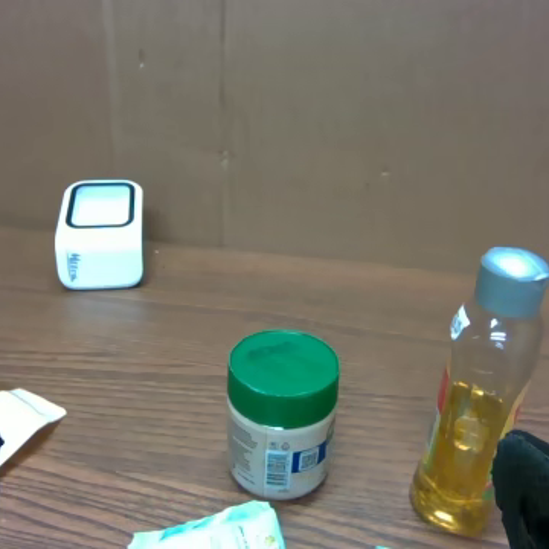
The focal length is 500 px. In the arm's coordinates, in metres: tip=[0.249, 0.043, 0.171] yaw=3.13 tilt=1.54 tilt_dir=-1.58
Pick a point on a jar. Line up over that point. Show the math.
Jar: pixel (282, 415)
Spot straight below the gripper: below the picture
Error right in the picture ≈ 0.016 m
Error up in the picture ≈ 0.136 m
Picture right, in the arm's axes = (cos(yaw), sin(yaw)) = (cos(3.13), sin(3.13)) = (-1.000, 0.012)
Picture up, in the arm's axes = (-sin(yaw), cos(yaw)) = (-0.012, -1.000)
Move = error right × picture right + error up × picture up = 0.016 × (-1.000, 0.012) + 0.136 × (-0.012, -1.000) = (-0.018, -0.136) m
Goal = tip + move = (0.249, 0.043) + (-0.018, -0.136) = (0.231, -0.093) m
Distance to move = √((-0.018)² + (-0.136)²) = 0.137 m
Already lined up (within 0.02 m)? 0.137 ≥ 0.02, so no
